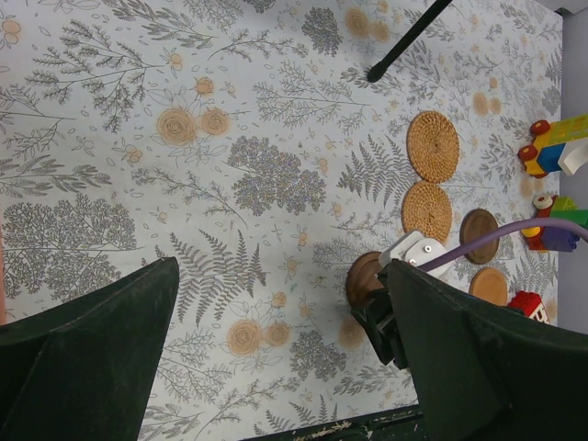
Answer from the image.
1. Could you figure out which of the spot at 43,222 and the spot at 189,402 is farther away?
The spot at 189,402, it's more distant.
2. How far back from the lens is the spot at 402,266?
Around 134 millimetres.
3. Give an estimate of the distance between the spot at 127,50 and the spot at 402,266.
Looks like 349 millimetres.
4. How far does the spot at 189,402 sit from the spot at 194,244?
That's roughly 165 millimetres.
